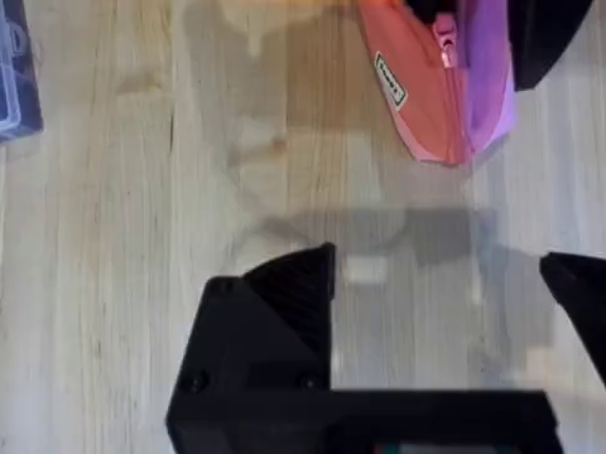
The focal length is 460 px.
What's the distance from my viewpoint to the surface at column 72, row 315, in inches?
The depth is 14.5 in.

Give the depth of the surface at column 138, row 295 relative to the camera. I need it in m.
I'd say 0.360 m.

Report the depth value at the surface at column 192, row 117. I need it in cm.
Close to 36.5 cm.

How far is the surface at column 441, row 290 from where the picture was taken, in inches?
About 12.7 in from the camera.

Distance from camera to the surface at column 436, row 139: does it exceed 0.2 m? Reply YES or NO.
YES.

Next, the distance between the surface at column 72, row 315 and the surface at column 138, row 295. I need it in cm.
Close to 5.5 cm.

